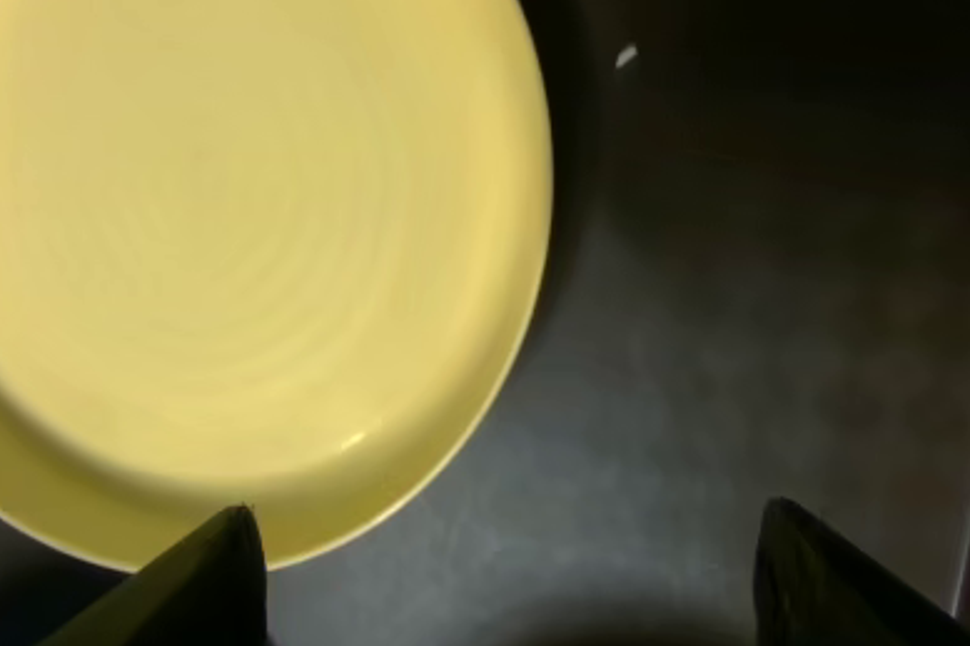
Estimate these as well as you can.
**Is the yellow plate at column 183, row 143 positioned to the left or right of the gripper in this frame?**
left

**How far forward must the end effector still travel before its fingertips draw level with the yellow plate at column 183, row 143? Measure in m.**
0.122

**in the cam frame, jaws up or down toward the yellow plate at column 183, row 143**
up

